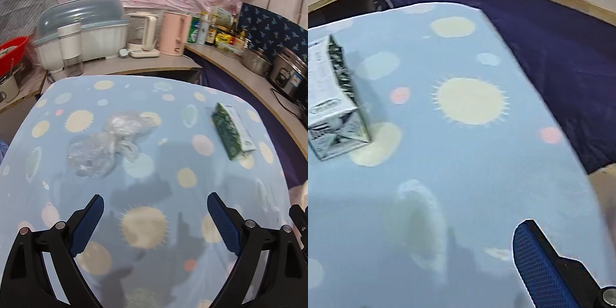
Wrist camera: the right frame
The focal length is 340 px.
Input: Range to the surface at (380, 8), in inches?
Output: Depth: 27.5 in.
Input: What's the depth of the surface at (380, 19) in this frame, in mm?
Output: Depth: 416 mm.
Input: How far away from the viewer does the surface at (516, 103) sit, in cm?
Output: About 30.1 cm.
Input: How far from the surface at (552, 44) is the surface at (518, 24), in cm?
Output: roughly 7.2 cm
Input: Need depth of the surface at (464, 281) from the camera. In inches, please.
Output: It's about 7.8 in away.
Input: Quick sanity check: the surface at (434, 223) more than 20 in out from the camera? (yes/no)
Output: no
